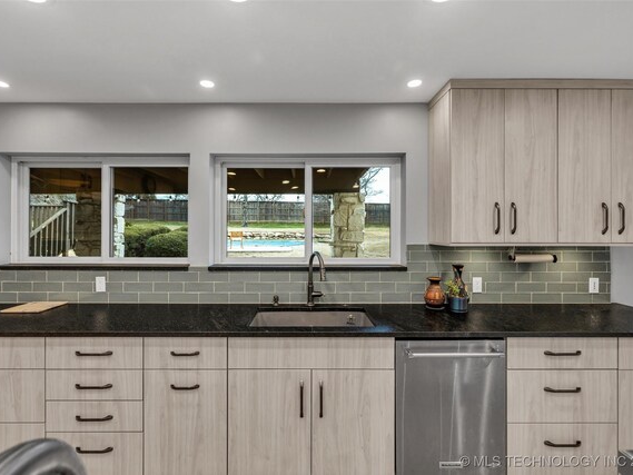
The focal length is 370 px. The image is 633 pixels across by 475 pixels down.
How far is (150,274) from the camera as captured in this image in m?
2.59

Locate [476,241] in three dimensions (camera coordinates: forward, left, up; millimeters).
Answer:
(2310, -983, -27)

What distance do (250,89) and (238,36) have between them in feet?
2.00

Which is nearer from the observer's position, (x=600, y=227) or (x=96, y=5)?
(x=96, y=5)

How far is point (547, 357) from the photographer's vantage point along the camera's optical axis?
1.94 metres

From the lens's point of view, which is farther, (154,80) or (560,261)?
(560,261)

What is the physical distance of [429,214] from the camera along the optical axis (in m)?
2.62

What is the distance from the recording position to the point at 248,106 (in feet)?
8.48

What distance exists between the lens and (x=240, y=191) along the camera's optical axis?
2800mm

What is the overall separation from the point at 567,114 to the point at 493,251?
96 centimetres

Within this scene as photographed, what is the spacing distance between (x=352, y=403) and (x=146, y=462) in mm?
1110

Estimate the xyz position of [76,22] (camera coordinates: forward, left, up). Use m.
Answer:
(1.61, 1.06, 0.95)

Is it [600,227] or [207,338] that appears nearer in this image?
[207,338]

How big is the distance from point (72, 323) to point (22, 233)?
3.94 feet

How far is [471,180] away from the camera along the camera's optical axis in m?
2.30

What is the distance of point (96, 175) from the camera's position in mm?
2746

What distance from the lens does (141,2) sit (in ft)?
4.90

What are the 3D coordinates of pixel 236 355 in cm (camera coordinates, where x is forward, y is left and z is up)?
(191, 42, -61)

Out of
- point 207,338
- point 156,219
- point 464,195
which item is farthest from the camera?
point 156,219

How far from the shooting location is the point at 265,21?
1.63 m

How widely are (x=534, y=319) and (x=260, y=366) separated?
1.60 meters

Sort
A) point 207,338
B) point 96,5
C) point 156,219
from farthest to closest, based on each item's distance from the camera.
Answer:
point 156,219 → point 207,338 → point 96,5

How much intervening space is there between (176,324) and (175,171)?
4.07ft
